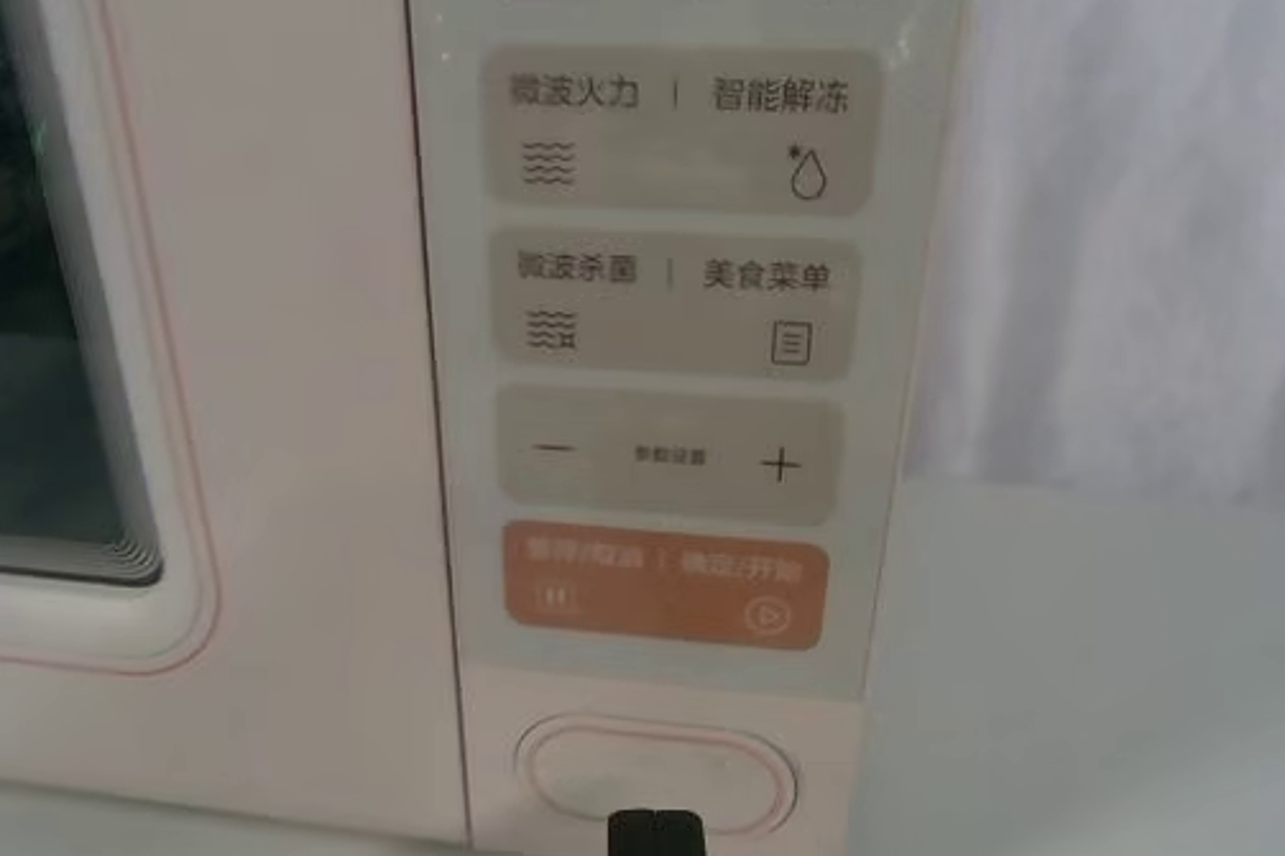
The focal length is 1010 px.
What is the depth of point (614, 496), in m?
0.175
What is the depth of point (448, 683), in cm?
20.2
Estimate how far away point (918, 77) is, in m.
0.137
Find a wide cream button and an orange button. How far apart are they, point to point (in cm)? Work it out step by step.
Wide cream button: pixel (657, 775), depth ≈ 20.4 cm
Orange button: pixel (675, 588), depth ≈ 18.2 cm
Gap across the image ≈ 4.0 cm
Depth gap = 20.4 − 18.2 = 2.2 cm
Straight-line distance = √(gap across the image² + depth gap²) = √(4.0² + 2.2²) = 4.6 cm
